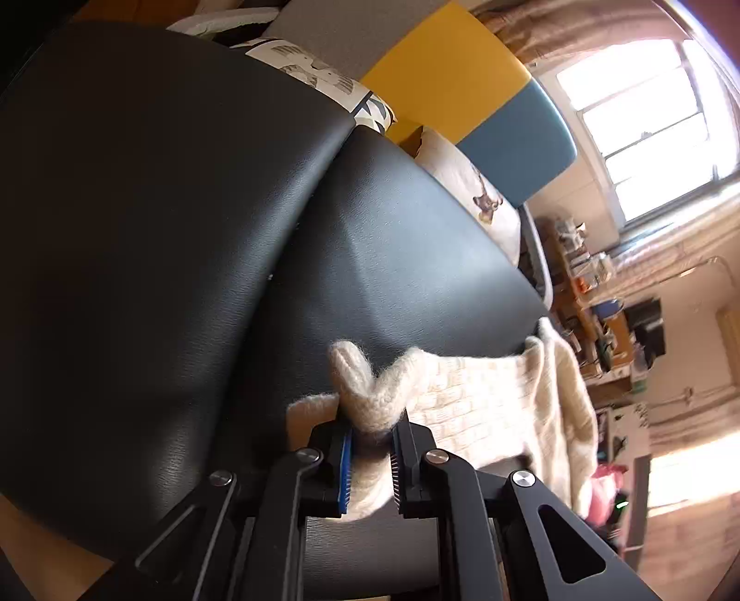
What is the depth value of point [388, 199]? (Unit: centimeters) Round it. ~33 centimeters
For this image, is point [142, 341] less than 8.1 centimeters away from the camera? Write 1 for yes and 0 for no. 0
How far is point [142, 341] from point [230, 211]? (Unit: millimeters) ~119 millimeters
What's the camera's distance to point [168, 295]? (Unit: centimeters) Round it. ~15 centimeters
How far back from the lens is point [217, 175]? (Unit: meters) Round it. ~0.19 meters
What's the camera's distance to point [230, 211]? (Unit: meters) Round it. ~0.19 meters
